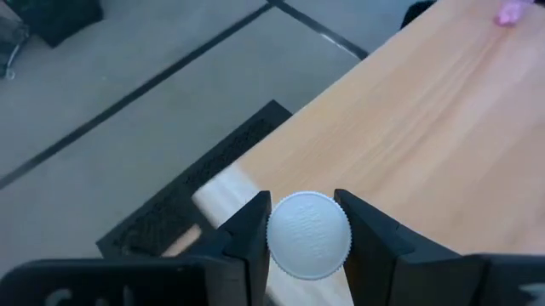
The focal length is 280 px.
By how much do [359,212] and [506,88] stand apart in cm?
25.3

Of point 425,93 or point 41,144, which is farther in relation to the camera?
point 41,144

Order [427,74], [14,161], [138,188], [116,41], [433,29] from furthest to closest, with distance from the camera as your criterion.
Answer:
1. [116,41]
2. [14,161]
3. [138,188]
4. [433,29]
5. [427,74]

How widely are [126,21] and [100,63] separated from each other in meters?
0.43

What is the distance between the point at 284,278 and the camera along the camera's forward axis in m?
0.19

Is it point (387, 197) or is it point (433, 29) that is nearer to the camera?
point (387, 197)

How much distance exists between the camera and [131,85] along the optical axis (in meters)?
1.73

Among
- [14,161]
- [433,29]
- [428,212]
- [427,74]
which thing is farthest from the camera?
[14,161]

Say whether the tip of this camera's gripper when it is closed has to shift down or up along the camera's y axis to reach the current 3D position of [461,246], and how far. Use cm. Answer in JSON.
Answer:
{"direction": "down", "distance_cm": 4.4}

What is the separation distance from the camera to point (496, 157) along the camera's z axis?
215 mm

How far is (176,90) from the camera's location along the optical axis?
5.458 ft

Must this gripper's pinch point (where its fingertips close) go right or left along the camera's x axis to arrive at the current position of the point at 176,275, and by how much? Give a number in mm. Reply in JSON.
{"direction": "left", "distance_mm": 23}

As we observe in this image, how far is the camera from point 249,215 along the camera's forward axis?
0.08 m

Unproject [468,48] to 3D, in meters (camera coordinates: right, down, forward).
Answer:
(0.191, -0.106, 0.269)

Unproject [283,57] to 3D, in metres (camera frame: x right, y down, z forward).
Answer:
(0.053, -0.604, 1.688)

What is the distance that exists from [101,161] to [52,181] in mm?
277

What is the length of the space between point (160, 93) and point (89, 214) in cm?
77.0

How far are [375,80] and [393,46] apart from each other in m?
0.05

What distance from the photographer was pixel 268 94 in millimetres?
1565

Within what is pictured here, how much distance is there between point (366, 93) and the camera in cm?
26.0

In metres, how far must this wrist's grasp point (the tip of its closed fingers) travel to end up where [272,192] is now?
0.12

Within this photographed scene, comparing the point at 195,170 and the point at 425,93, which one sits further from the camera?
the point at 195,170

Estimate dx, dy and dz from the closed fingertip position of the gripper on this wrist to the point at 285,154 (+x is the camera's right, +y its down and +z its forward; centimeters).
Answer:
(-0.1, -2.0, 13.1)

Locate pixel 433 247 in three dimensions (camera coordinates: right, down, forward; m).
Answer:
(0.036, 0.021, 0.062)

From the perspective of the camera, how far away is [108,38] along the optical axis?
78.24 inches

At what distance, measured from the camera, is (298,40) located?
1.74 m

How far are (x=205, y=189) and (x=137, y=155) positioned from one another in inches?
55.52
